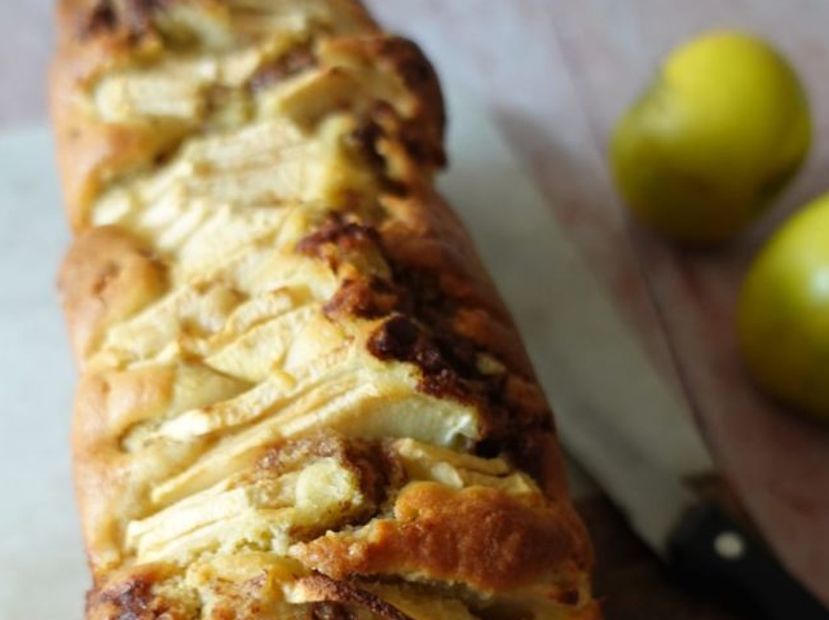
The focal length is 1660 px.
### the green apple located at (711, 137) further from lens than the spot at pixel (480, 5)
No

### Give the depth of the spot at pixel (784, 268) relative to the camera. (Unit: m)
Approximately 0.481 m

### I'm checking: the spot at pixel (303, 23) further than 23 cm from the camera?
Yes

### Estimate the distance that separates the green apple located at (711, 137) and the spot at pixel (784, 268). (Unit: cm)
Approximately 5.8 cm

